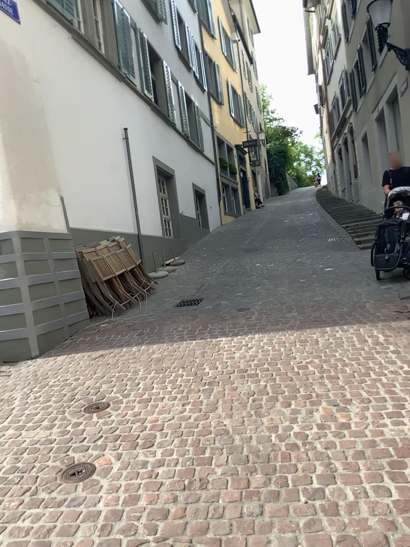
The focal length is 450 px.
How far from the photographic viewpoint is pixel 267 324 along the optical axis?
4.88 metres

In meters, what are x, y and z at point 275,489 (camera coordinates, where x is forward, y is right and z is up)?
(2.17, 0.34, -1.06)

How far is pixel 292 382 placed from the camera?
334 cm

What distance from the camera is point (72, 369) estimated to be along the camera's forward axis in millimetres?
4102

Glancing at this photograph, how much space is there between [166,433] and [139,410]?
43 centimetres

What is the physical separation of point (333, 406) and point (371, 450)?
526 millimetres

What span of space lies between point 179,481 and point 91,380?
169 cm

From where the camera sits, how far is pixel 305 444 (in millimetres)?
2518

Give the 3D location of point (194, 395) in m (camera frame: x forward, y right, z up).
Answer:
(3.30, -0.07, -0.93)

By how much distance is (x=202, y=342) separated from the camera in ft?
14.8

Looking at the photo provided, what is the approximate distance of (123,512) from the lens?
83.7 inches

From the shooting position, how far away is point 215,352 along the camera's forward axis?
414 centimetres

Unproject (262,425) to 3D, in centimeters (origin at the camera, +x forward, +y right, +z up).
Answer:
(277, 36, -96)

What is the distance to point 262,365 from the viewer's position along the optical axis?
373 centimetres

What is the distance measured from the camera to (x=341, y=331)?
438cm

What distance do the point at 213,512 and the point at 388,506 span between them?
30.4 inches
